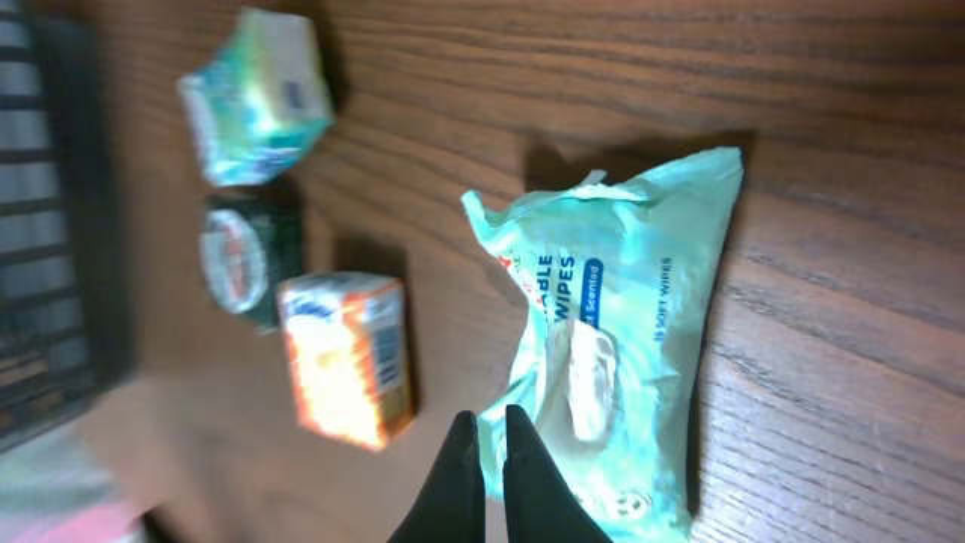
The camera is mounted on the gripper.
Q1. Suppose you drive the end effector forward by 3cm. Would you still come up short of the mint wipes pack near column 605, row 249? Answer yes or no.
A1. Yes.

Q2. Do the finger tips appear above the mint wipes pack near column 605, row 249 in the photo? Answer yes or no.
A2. No.

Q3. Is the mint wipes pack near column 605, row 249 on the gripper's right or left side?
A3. Right.

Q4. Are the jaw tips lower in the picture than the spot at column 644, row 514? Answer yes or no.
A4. No.

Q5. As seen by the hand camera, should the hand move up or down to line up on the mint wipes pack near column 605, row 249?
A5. Up.

